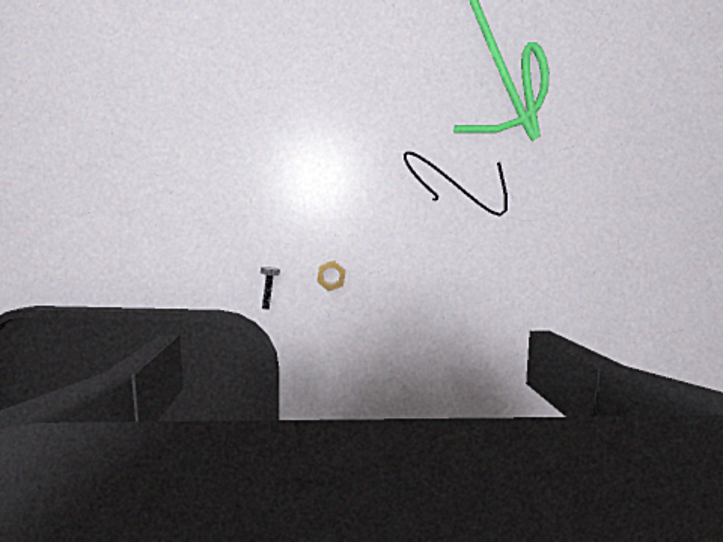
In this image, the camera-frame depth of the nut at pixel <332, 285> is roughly 37.0 cm.
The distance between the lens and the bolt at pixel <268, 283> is 36.7 cm.
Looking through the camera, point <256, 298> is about 38.0 cm away.
